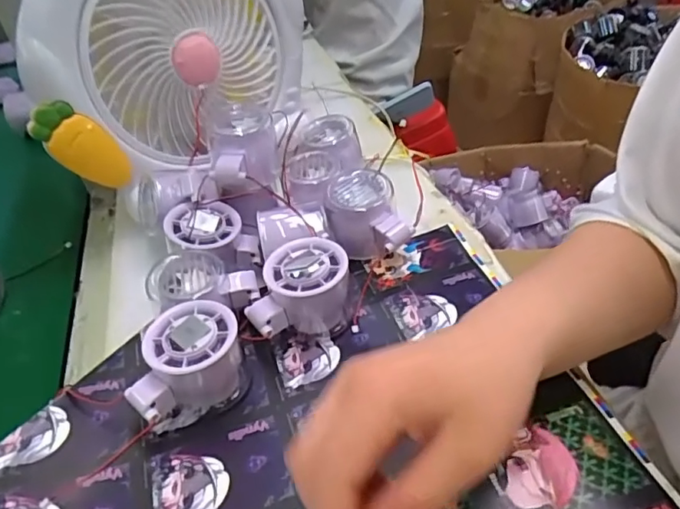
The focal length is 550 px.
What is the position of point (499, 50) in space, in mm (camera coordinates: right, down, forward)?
(458, -589, 1589)

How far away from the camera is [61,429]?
13.90 inches

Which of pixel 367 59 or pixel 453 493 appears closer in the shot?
pixel 453 493

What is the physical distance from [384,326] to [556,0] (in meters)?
1.677

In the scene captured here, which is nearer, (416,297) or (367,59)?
(416,297)

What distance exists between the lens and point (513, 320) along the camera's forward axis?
27.0 cm

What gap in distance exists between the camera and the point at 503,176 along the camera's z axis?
1.138 metres

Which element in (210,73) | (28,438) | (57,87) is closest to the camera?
(28,438)

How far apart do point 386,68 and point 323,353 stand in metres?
0.857

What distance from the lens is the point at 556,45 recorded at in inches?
66.15

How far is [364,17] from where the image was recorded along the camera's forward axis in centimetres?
105.3

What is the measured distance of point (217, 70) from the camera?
19.79 inches

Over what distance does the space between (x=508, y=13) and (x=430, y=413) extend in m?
1.649

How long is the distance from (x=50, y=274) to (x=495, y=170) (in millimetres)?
877

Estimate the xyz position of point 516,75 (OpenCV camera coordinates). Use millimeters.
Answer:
(534, -541, 1665)

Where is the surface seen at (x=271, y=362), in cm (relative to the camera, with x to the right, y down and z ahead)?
(-4.9, 7.8, 39.6)

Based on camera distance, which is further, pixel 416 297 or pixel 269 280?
pixel 416 297

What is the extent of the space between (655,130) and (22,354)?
541 mm

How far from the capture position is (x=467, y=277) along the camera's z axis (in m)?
0.433

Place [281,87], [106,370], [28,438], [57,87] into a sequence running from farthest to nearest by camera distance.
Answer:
[281,87], [57,87], [106,370], [28,438]

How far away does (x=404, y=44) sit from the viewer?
1.130 metres

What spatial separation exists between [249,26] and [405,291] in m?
0.311

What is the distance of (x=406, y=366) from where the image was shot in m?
0.232
